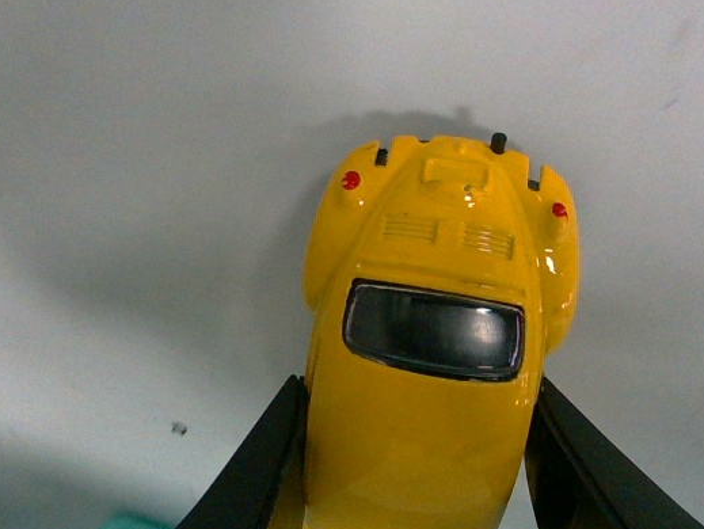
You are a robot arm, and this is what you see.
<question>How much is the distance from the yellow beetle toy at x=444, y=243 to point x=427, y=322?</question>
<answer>1.2 centimetres</answer>
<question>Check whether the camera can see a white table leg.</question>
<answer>Nope</answer>
